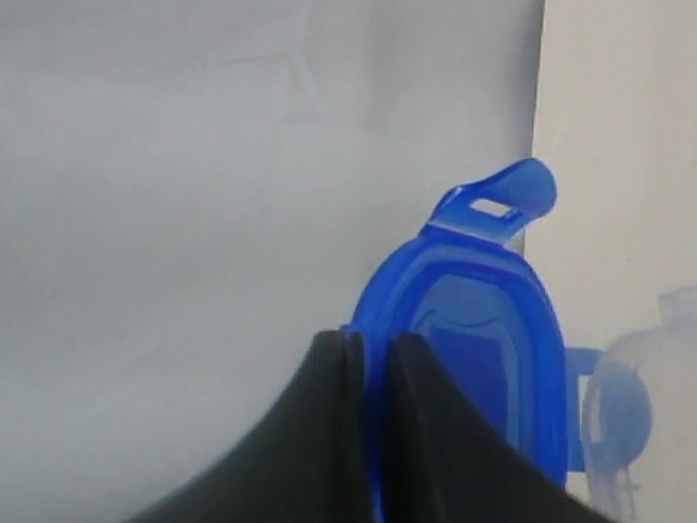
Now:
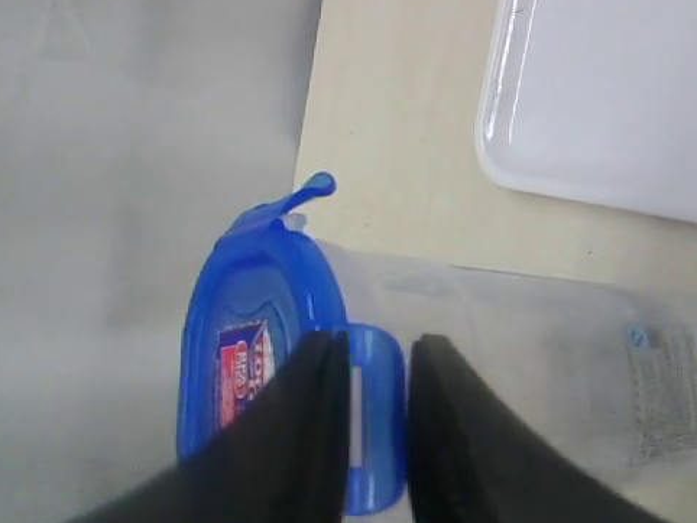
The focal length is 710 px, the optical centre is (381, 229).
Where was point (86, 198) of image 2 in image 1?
[330, 254]
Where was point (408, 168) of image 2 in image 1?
[680, 196]
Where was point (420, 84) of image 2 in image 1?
[686, 102]
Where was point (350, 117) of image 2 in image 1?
[592, 145]
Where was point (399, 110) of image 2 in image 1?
[659, 133]
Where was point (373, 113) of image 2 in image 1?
[623, 138]
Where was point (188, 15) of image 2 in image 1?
[411, 61]
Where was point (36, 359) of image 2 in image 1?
hidden
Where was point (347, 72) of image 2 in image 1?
[583, 97]
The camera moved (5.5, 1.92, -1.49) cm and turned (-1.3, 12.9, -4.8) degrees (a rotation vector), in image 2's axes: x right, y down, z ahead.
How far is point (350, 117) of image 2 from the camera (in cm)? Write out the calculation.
Match in image 1: (592, 145)
Lens distortion: small
Without the rotation = (592, 145) rotated by (1.3, -12.9, 4.8) degrees = (433, 143)
Shift in x = 433 - 350 = 83 px
Pixels from centre = 433 - 381 = 52 px
Depth = (focal length * move right - pixels from centre * move ahead) / shift = (710 * 5.5 - 52 * (-1.49)) / 83 = (3905 - (-77.48)) / 83 = 3982.48 / 83 = 48.0 cm
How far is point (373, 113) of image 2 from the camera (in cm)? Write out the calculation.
Match in image 1: (623, 138)
Lens distortion: small
Without the rotation = (623, 138) rotated by (1.3, -12.9, 4.8) degrees = (462, 140)
Shift in x = 462 - 373 = 89 px
Pixels from centre = 462 - 381 = 81 px
Depth = (focal length * move right - pixels from centre * move ahead) / shift = (710 * 5.5 - 81 * (-1.49)) / 89 = (3905 - (-120.69)) / 89 = 4025.69 / 89 = 45.2 cm
